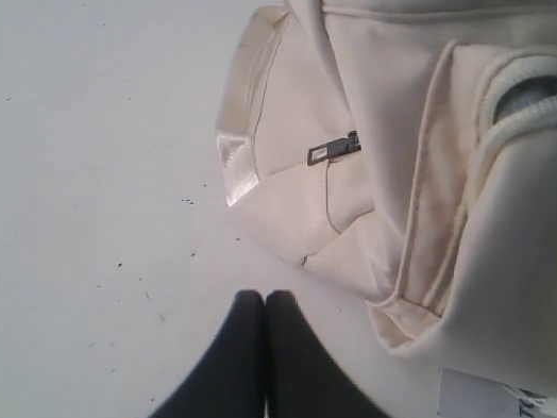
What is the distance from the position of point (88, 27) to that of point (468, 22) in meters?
0.44

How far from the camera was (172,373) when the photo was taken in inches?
9.56

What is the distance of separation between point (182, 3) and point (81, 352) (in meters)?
0.37

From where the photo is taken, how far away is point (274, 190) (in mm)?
256

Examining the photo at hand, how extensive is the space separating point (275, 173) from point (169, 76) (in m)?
0.20

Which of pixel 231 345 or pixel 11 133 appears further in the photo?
pixel 11 133

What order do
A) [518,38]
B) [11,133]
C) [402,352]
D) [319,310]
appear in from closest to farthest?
[518,38], [402,352], [319,310], [11,133]

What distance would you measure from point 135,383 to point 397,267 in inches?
5.41

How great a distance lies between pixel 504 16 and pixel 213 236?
0.20m

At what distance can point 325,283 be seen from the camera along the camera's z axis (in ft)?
0.87

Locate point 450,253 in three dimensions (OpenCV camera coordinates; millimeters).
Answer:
(51, 13, 161)

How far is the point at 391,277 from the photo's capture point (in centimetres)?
18.2

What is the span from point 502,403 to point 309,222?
104 millimetres

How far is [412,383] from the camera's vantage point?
0.23 metres

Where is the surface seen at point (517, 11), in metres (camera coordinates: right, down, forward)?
(0.060, -0.050, 0.133)

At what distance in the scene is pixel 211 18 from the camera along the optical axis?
18.78 inches

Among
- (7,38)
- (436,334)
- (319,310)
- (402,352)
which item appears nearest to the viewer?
(436,334)

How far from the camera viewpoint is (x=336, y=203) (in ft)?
0.71

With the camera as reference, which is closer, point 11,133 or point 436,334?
point 436,334

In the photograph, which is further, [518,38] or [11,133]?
[11,133]

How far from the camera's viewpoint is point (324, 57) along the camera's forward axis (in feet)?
0.52

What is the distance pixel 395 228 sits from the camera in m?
0.17

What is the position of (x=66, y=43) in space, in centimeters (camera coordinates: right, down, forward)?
(-19.7, -15.4, 47.5)
